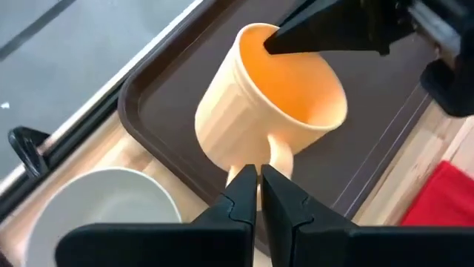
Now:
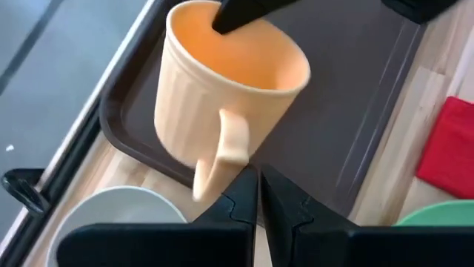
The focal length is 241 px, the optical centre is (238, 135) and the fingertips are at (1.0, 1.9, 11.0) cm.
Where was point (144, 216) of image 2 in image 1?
[136, 202]
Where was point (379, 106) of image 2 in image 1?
[379, 155]
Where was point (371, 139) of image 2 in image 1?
[365, 184]
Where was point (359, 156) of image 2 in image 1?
[351, 196]
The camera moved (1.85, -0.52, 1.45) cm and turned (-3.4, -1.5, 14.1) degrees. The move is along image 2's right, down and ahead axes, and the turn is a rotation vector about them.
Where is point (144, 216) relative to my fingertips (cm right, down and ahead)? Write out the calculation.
Same point in image 1: (136, 202)
Lens distortion: small
Corrected for the turn = (136, 202) rotated by (3.4, 1.5, -14.1) degrees = (162, 208)
Parallax in x = 162 - 144 = 18 px
Pixels from centre = 162 - 238 = -76 px
Depth = (focal length * move right - pixels from centre * move ahead) / parallax = (241 * 1.85 - (-76) * 1.45) / 18 = (445.85 - (-110.2)) / 18 = 556.05 / 18 = 30.9 cm
Right of the camera ≈ -12.2 cm
Down from the camera ≈ 10.5 cm
Offset = (right, down, depth) - fingertips = (-12.2, 10.5, 30.9) - (1.0, 1.9, 11.0) = (-13.2, 8.6, 19.9) cm
Would closing now pinch that exact spot? no
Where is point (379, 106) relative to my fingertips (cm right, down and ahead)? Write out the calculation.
Same point in image 1: (379, 155)
Lens distortion: small
Corrected for the turn = (379, 155) rotated by (3.4, 1.5, -14.1) degrees = (387, 105)
Parallax in x = 387 - 379 = 8 px, too small to triangulate
Depth by eye ≈ 30.7 cm
Right of the camera ≈ 18.2 cm
Down from the camera ≈ -3.8 cm
Offset = (right, down, depth) - fingertips = (18.2, -3.8, 30.7) - (1.0, 1.9, 11.0) = (17.2, -5.7, 19.7) cm
Would closing now pinch that exact spot? no
